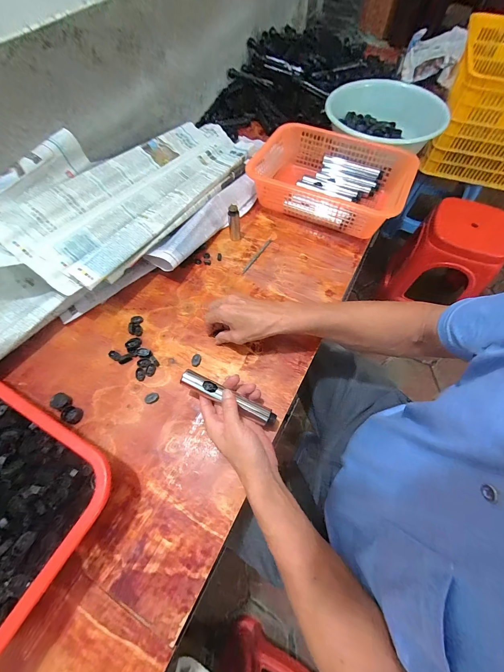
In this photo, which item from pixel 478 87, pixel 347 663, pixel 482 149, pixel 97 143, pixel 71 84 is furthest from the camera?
pixel 482 149

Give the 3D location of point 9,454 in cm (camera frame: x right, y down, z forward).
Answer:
(-29.0, 14.1, 32.4)

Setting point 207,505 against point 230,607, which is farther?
point 230,607

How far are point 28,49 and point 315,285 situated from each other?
0.608m

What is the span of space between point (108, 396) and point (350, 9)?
2.345m

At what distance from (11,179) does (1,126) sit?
0.076 m

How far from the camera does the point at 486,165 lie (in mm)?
942

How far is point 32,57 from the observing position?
0.438 meters

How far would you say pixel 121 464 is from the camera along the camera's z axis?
1.312ft

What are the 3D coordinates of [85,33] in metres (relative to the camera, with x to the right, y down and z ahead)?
(-0.294, -0.532, 0.478)

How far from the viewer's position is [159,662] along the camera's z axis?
1.010 ft

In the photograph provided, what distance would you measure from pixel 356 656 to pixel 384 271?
1359 millimetres

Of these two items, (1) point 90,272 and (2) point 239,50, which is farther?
(2) point 239,50

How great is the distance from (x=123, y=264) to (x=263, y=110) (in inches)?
26.85

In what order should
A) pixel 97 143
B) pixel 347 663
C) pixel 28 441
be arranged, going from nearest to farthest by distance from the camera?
pixel 347 663 < pixel 28 441 < pixel 97 143

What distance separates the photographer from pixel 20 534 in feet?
0.971

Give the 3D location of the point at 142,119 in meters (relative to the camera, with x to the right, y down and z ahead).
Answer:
(-0.261, -0.515, 0.645)

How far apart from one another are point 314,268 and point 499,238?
0.739 metres

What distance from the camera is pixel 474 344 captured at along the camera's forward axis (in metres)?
0.302

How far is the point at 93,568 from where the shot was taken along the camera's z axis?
34.5 centimetres

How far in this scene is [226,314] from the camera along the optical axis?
1.382 ft

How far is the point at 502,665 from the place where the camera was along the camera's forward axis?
15.5cm

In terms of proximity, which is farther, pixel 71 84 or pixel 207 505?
pixel 71 84
